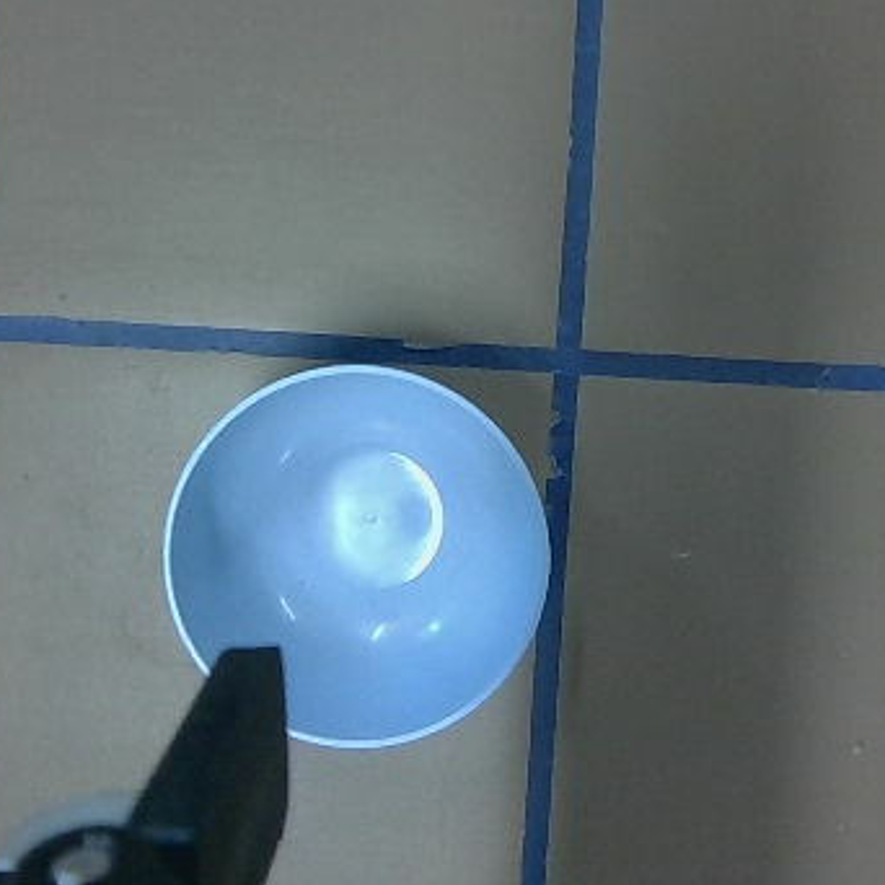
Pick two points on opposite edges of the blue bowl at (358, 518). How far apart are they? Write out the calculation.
Physical span ≈ 13.5 cm
Edges: (205, 441), (513, 664)
Span in the image = √((513 − 205)² + (664 − 441)²) = 380 px
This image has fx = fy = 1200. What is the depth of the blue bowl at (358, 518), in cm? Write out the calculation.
Depth = focal length × physical span / span in the image = 1200 × 13.5 / 380 = 42.6 cm
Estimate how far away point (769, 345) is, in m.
0.469
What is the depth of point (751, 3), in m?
0.460
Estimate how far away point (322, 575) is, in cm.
47.0
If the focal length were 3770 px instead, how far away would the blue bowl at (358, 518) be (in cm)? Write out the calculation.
Depth = focal length × physical span / span in the image = 3770 × 13.5 / 380 = 133.9 cm
